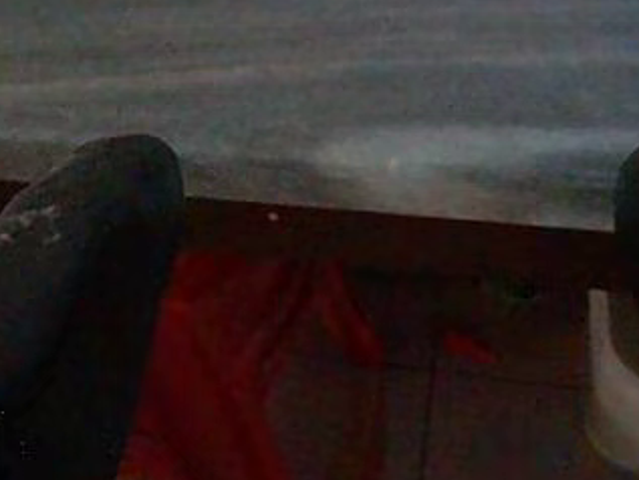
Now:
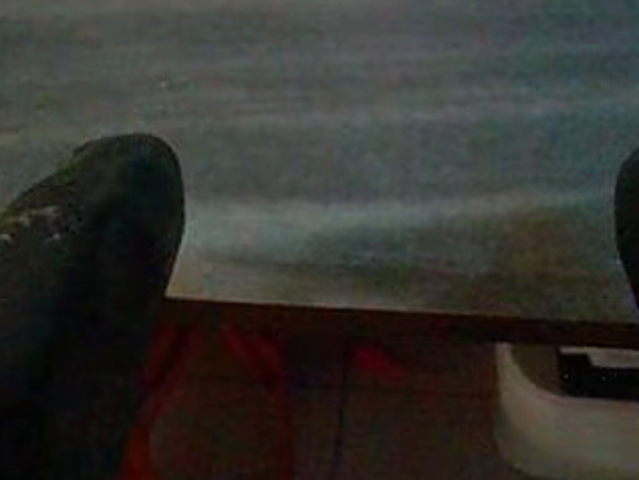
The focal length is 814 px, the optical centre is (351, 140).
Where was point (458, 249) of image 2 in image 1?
out of view
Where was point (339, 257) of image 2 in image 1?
[561, 175]
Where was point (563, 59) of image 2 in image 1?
out of view
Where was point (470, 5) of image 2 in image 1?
out of view
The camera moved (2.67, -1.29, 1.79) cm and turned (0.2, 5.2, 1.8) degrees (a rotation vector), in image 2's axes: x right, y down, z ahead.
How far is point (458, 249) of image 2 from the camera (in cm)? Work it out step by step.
Same point in image 1: out of view, so can't triangulate
Depth: about 13.1 cm
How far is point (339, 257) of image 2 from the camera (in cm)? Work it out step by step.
Same point in image 1: (561, 175)
Lens distortion: small
Corrected for the turn = (561, 175) rotated by (-0.2, -5.2, -1.8) degrees = (485, 172)
Shift in x = 485 - 339 = 146 px
Pixels from centre = 485 - 351 = 134 px
Depth = (focal length * move right - pixels from centre * move ahead) / shift = (814 * 2.67 - 134 * 1.79) / 146 = (2173.38 - 239.86) / 146 = 1933.52 / 146 = 13.2 cm
